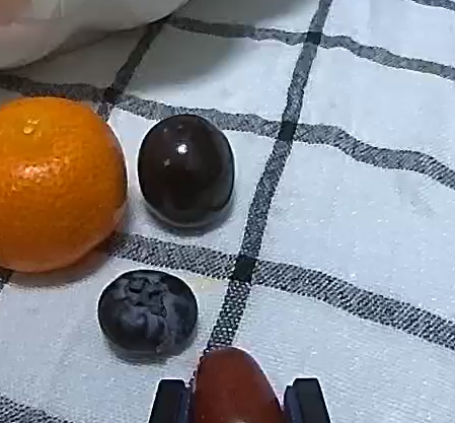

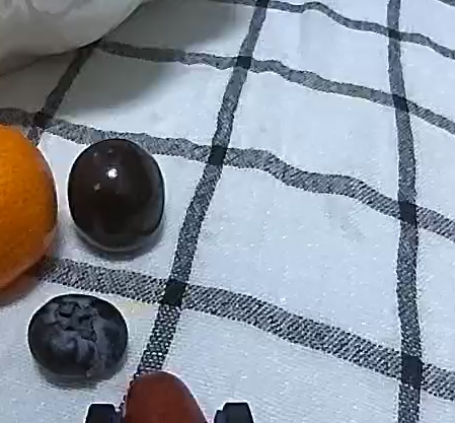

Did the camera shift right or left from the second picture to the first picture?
left
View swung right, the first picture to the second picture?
yes
